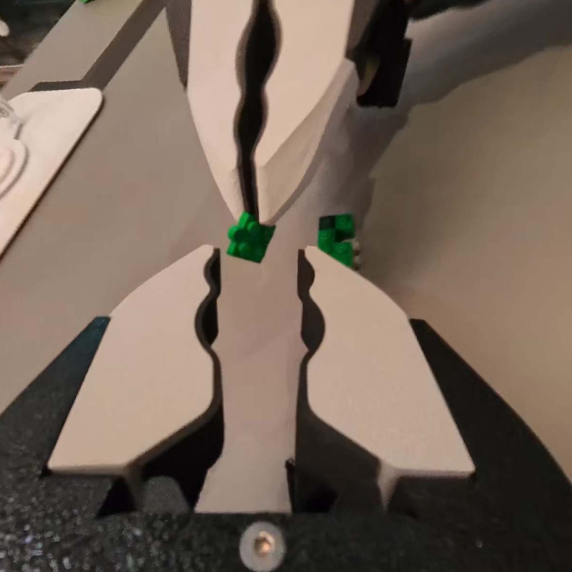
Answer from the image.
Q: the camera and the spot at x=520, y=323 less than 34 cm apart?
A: Yes.
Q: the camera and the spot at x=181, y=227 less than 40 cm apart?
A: Yes.
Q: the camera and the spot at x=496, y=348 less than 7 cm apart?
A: No.
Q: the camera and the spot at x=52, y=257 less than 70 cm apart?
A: Yes.
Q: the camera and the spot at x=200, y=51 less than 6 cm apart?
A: No.
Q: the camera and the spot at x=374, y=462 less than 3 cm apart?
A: No.
